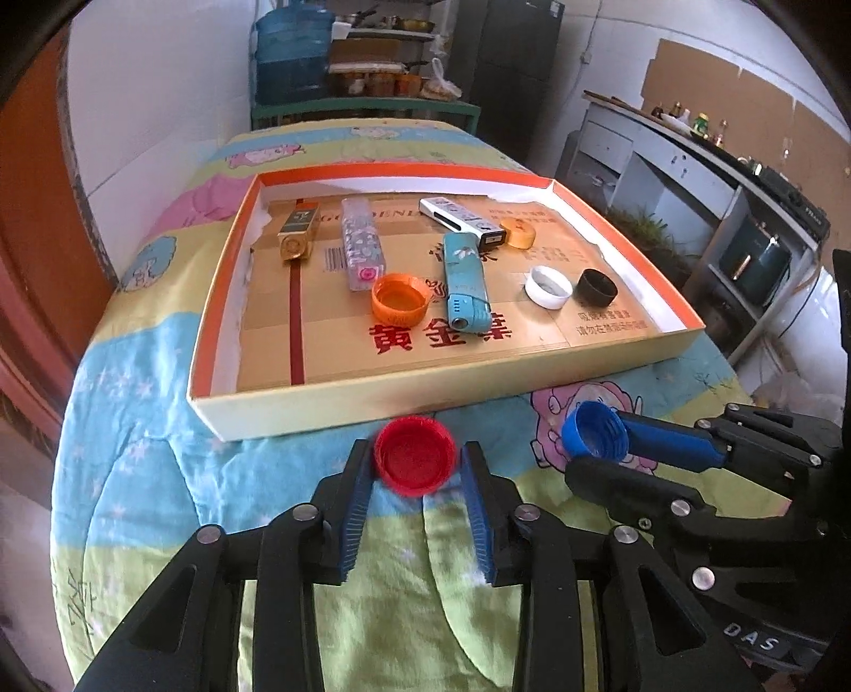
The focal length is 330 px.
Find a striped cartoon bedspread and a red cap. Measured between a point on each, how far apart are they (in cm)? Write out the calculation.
Striped cartoon bedspread: pixel (415, 618), depth: about 8.9 cm
Red cap: pixel (415, 450), depth: about 12.3 cm
Offset across the image: about 5.5 cm
Depth offset = 12.3 - 8.9 = 3.4 cm
Straight-line distance = sqrt(offset across the image^2 + depth offset^2) = sqrt(5.5^2 + 3.4^2) = 6.5 cm
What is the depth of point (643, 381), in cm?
16.9
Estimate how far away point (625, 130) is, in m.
0.907
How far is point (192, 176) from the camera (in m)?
0.325
